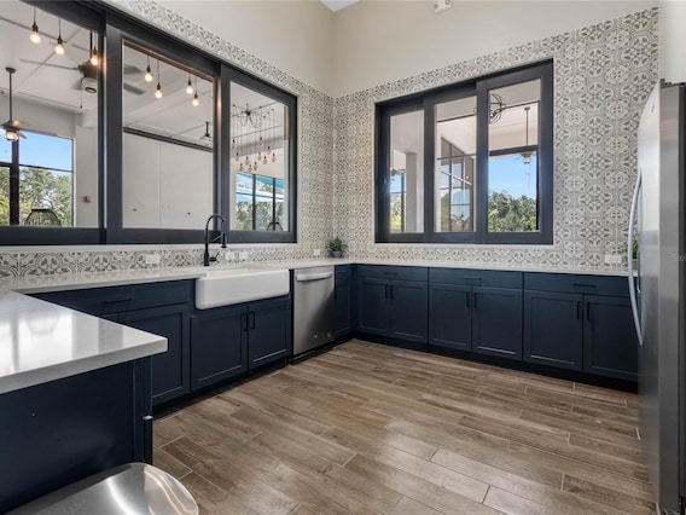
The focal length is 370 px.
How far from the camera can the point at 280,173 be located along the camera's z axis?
4259mm

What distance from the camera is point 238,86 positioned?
361 centimetres

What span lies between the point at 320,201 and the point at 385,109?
4.47 ft

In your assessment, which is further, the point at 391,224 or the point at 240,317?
the point at 391,224

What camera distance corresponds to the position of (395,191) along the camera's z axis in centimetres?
450

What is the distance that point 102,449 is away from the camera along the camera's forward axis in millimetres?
871

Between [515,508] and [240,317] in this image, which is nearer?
[515,508]

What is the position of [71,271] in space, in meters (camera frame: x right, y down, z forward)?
(-1.77, 0.09, 2.31)

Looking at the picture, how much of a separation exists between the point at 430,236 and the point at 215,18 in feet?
9.65

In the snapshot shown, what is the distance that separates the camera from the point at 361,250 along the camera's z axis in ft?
14.7

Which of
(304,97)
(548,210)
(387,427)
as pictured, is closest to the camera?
(387,427)

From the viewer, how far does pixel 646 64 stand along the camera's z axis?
2.95m

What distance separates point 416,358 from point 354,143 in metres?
2.63

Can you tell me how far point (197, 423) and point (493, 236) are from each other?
3.05 metres

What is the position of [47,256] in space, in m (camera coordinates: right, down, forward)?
(-1.84, 0.00, 2.21)

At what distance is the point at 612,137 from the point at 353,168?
100 inches

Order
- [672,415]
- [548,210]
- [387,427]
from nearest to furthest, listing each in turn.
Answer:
[672,415] → [387,427] → [548,210]

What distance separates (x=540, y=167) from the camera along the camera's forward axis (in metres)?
3.44

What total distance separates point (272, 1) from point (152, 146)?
2282 mm

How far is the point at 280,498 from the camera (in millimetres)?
1578

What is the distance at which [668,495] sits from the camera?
1.43 m

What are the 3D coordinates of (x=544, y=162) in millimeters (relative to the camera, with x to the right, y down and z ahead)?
(1830, -864, 3411)

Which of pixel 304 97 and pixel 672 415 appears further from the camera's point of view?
pixel 304 97
